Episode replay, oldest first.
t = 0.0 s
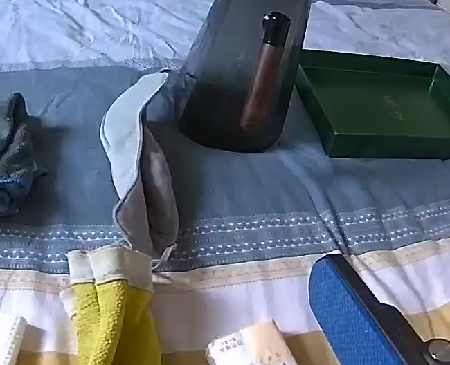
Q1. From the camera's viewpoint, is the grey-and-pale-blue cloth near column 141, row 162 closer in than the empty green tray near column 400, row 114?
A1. yes

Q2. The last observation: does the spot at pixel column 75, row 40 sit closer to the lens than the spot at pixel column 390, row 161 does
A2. no

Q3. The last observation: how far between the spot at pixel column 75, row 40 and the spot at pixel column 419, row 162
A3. 53.1 centimetres

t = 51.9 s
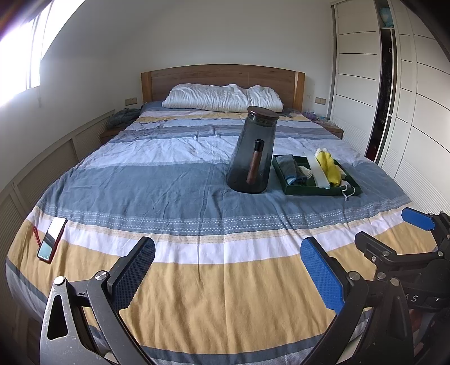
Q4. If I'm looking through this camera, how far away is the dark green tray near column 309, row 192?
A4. 48.3 centimetres

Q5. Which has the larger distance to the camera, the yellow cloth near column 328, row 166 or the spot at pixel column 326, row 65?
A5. the spot at pixel column 326, row 65

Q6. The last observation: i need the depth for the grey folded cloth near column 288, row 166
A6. 53.3 centimetres

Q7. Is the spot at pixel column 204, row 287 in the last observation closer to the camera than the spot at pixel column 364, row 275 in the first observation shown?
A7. yes

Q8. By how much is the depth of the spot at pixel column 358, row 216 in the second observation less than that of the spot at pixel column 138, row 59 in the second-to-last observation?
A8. 18.2 centimetres

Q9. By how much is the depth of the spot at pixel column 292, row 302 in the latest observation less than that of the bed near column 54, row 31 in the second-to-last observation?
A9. 39.2 centimetres

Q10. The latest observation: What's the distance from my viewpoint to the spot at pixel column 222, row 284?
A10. 27.7 centimetres

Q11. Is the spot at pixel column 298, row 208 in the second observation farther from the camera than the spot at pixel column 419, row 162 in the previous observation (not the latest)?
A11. no

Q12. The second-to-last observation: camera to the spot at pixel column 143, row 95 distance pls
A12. 40.9 centimetres

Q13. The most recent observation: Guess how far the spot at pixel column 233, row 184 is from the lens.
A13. 50.6 centimetres

